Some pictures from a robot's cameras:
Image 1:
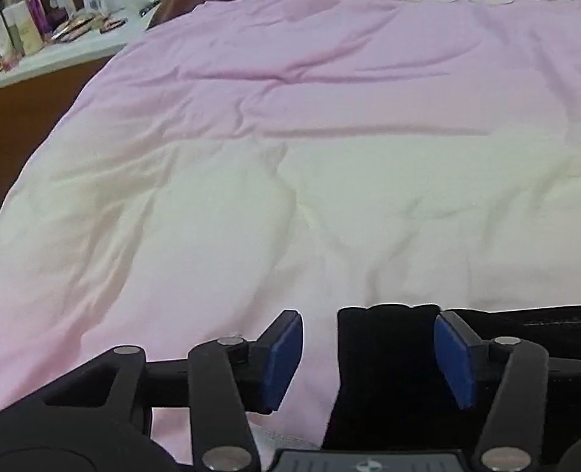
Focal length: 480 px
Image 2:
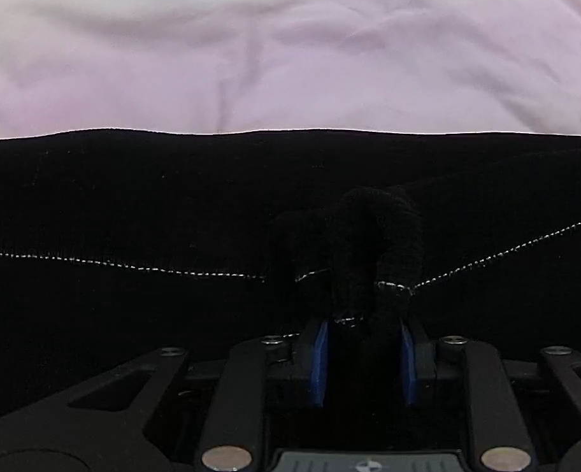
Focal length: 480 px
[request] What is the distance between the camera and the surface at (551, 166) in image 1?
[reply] 33.2 cm
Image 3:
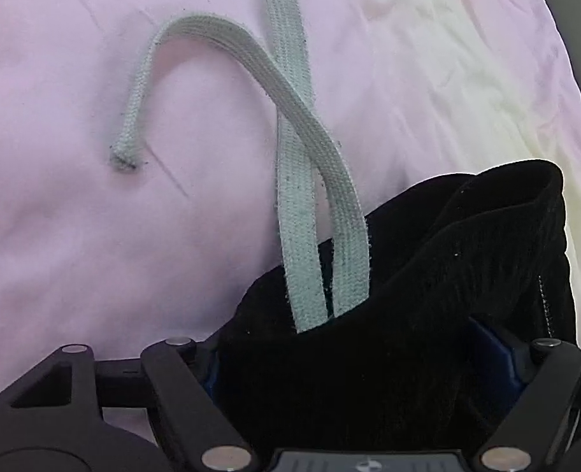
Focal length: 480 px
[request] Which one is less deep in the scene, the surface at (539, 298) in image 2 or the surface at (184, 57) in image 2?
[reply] the surface at (539, 298) in image 2
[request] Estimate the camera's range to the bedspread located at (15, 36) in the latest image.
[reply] 8.8 cm
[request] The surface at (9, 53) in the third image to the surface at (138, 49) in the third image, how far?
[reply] 3.8 cm
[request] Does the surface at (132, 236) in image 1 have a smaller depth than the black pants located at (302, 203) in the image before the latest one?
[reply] nope
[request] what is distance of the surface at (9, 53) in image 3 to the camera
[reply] 8.6 cm
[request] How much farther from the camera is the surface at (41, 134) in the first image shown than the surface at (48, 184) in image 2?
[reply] 88.6 cm
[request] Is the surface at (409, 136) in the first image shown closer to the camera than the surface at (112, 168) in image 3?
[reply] nope
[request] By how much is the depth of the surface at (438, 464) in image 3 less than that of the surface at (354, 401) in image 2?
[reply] 7.0 cm
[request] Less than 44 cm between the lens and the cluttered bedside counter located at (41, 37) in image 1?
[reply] nope
